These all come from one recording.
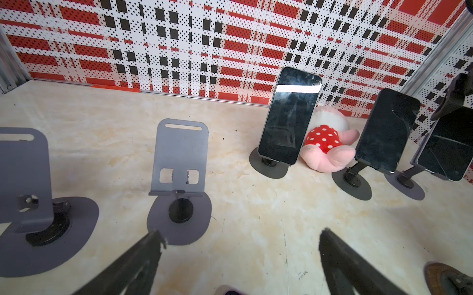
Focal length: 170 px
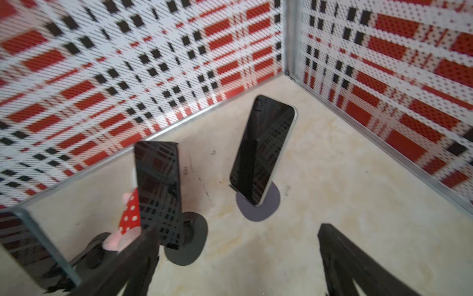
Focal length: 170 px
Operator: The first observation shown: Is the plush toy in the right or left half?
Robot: right
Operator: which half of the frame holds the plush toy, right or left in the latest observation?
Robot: left
